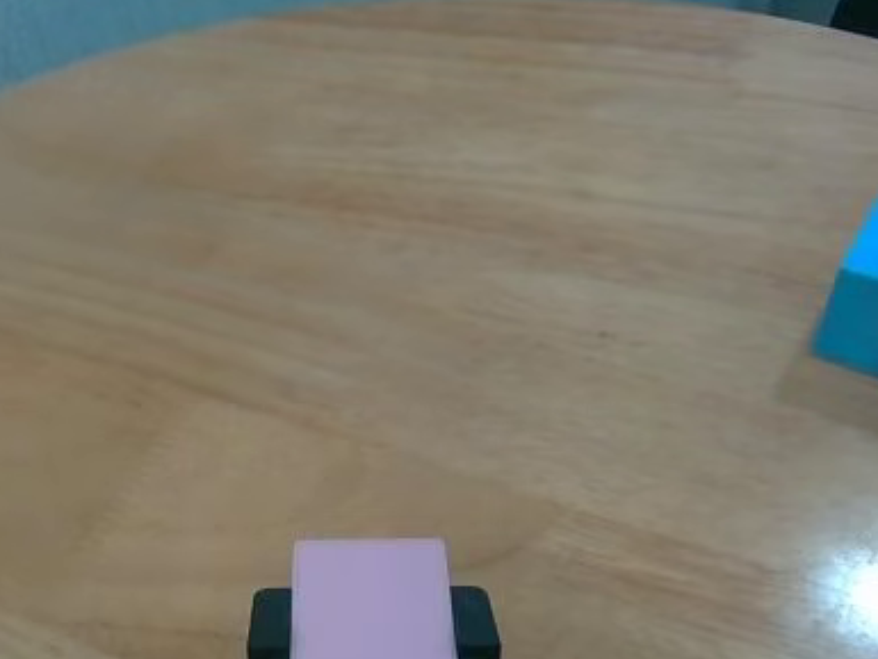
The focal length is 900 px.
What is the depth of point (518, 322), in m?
0.252
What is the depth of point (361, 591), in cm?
17.2
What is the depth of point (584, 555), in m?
0.203
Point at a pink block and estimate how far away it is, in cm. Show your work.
Location: (372, 641)
Endpoints: (290, 645), (452, 642)
Size in pixels = √((452 - 290)² + (645 - 642)²) = 162 px
Actual size ≈ 2.9 cm
Depth = focal length · actual size / size in pixels = 900 · 2.9 / 162 = 16.1 cm
